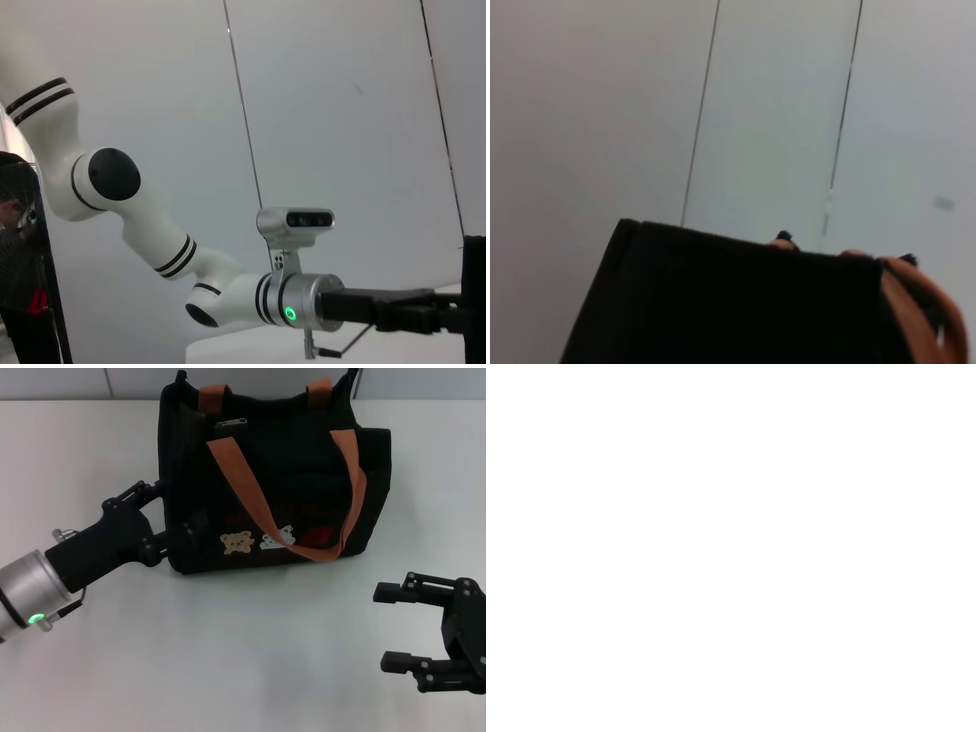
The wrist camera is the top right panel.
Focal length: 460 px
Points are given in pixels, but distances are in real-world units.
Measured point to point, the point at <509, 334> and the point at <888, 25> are 80.7 cm apart.
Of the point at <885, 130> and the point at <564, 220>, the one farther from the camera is the point at <885, 130>.
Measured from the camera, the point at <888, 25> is 87.6 cm away.
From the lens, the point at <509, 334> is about 38.9 cm away.
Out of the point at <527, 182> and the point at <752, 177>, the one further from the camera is the point at <752, 177>.
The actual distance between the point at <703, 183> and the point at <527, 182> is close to 23.0 cm.
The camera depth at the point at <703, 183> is 57.6 cm.
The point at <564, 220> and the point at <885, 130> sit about 62.4 cm from each other.
